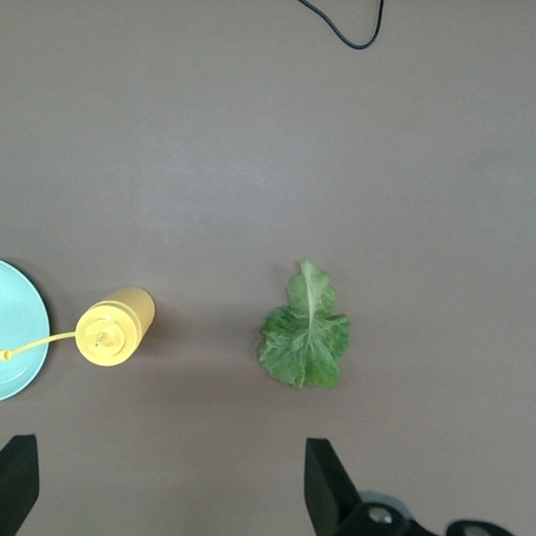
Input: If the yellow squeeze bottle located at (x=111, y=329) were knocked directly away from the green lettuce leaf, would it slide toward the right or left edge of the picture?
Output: Left.
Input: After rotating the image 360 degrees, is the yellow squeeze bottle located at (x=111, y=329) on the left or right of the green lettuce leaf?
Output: Left.
